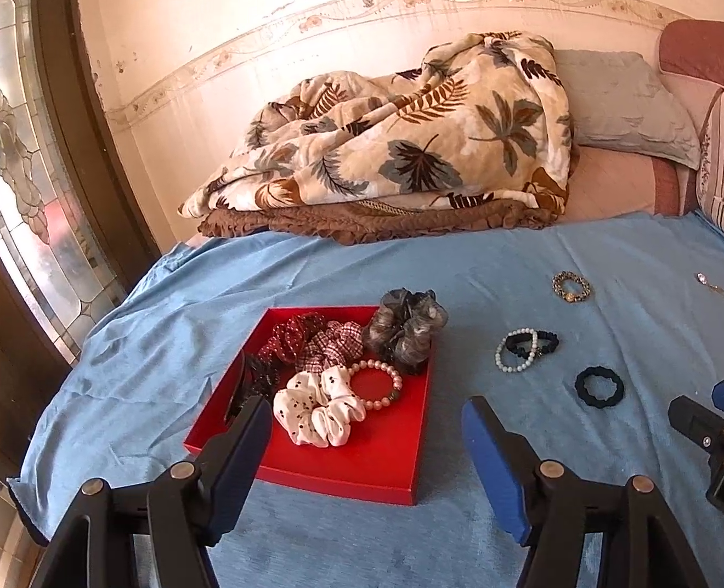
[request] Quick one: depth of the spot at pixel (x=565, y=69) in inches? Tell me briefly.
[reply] The distance between the lens and the spot at pixel (x=565, y=69) is 20.5 in.
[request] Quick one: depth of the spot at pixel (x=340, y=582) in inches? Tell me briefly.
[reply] The distance between the lens and the spot at pixel (x=340, y=582) is 7.4 in.
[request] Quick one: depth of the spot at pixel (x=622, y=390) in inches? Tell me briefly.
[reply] The distance between the lens and the spot at pixel (x=622, y=390) is 10.4 in.
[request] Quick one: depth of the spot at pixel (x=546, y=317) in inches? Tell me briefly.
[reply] The distance between the lens and the spot at pixel (x=546, y=317) is 15.2 in.
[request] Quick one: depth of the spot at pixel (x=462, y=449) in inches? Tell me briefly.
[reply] The distance between the lens and the spot at pixel (x=462, y=449) is 10.8 in.
